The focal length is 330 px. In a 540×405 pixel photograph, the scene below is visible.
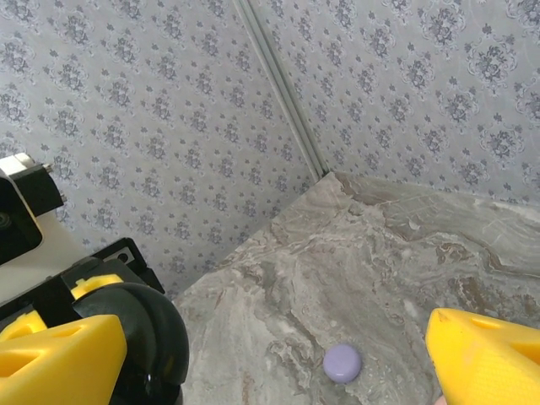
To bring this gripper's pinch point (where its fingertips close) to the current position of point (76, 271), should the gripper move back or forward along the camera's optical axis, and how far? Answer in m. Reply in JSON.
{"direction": "forward", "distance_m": 0.070}

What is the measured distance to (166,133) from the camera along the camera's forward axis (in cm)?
73.5

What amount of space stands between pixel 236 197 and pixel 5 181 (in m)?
0.71

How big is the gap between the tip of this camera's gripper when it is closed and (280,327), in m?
0.48

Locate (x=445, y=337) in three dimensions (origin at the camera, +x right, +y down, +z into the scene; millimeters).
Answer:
(45, 35, 85)

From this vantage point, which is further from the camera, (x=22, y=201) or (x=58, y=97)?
(x=58, y=97)

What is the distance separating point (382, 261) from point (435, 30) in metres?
0.37

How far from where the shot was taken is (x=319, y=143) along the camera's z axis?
0.91 meters

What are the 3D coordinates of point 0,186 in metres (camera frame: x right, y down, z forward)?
(-0.120, -0.007, 0.144)

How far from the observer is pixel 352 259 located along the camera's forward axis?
599mm

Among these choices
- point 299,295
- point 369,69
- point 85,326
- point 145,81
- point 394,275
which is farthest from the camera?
point 145,81

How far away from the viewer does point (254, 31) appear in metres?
0.79

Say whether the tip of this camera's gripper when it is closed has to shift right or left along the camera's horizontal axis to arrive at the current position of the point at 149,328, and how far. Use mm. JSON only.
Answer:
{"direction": "left", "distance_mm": 39}

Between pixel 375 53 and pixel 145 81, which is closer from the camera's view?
pixel 375 53

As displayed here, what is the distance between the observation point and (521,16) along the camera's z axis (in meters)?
0.40

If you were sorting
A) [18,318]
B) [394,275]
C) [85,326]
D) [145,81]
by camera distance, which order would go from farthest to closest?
1. [145,81]
2. [394,275]
3. [18,318]
4. [85,326]

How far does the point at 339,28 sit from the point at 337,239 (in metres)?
0.41

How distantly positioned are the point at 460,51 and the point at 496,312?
36.8 cm

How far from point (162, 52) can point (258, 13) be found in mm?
251

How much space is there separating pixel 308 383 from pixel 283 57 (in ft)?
2.30

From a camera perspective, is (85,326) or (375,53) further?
(375,53)

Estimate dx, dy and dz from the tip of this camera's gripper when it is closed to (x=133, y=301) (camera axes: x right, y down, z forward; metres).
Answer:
(-0.047, -0.003, 0.015)

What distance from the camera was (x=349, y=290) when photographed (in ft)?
1.78

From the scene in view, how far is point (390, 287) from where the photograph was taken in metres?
0.51

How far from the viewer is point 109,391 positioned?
0.286ft

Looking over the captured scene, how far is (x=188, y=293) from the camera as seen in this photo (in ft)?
2.44

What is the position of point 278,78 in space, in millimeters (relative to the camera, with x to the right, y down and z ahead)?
(20, -317, 836)
